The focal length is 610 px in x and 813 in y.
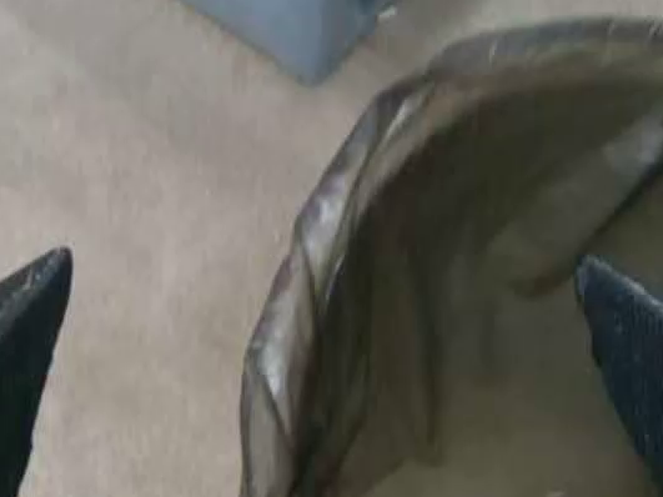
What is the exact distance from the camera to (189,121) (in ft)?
1.621

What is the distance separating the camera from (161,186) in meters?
0.457

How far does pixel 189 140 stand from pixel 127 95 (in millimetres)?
64

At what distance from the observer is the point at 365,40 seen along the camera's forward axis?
1.886 ft

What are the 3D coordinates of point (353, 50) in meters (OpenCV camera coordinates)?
(0.018, -0.132, 0.562)

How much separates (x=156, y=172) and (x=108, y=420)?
15.9cm

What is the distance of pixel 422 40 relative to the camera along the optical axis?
1.939 ft

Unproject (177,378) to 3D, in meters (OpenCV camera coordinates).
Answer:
(-0.098, 0.063, 0.383)

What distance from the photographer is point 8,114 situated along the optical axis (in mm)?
466

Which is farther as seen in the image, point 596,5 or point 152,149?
point 596,5

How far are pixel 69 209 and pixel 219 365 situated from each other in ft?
0.485

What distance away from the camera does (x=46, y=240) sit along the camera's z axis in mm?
418

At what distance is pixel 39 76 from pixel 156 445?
0.275 metres

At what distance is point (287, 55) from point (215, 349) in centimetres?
21.6

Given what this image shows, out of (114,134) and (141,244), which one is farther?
(114,134)

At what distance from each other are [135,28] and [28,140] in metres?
0.132

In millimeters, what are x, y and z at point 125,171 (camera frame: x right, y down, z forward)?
(-158, -44, 458)

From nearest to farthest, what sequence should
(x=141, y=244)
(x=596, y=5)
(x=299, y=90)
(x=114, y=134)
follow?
(x=141, y=244) → (x=114, y=134) → (x=299, y=90) → (x=596, y=5)

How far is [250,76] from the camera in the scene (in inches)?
20.87

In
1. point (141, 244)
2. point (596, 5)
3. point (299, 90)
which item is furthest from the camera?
point (596, 5)

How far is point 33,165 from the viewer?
0.446 meters

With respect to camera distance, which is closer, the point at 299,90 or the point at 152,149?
the point at 152,149

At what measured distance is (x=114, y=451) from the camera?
35.3cm
